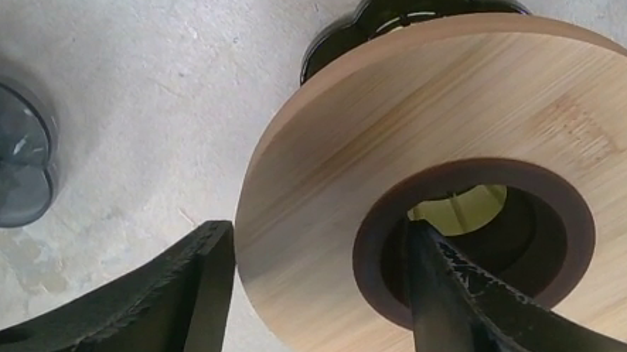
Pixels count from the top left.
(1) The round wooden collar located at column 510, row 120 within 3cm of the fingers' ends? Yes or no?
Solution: No.
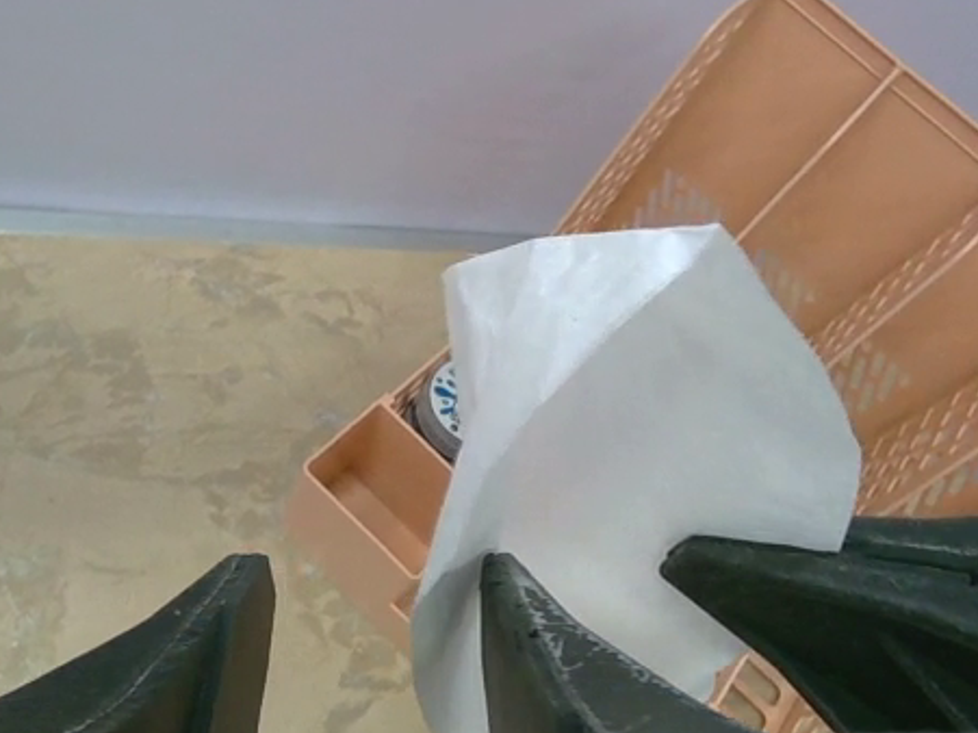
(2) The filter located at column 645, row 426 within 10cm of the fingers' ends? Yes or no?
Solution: Yes.
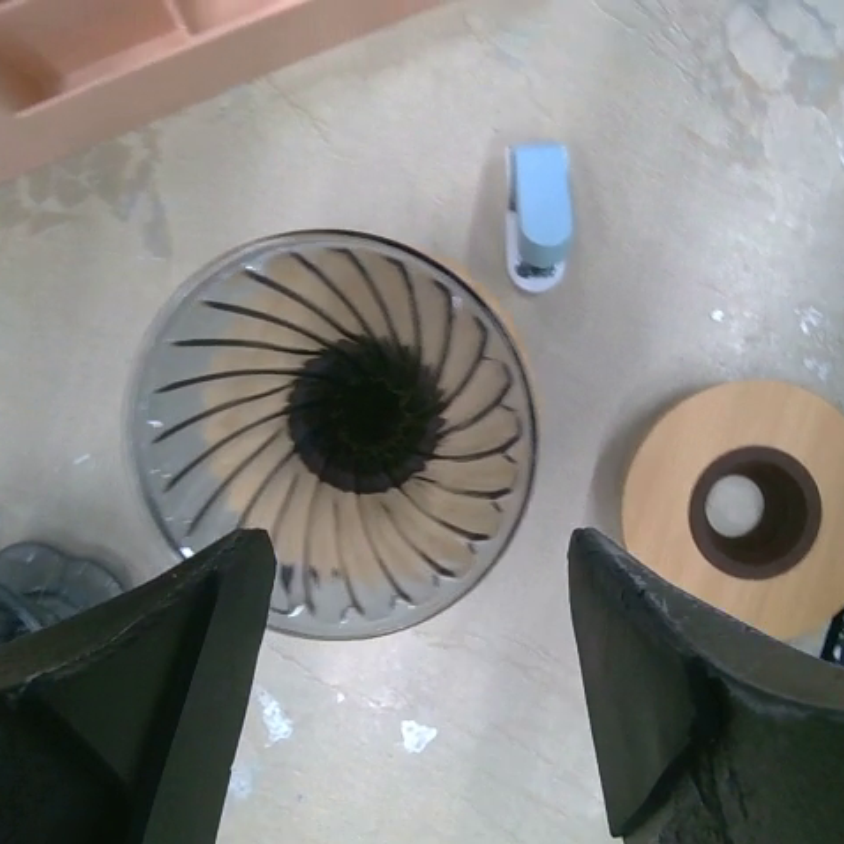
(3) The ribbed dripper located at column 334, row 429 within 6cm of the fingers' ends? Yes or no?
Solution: No.
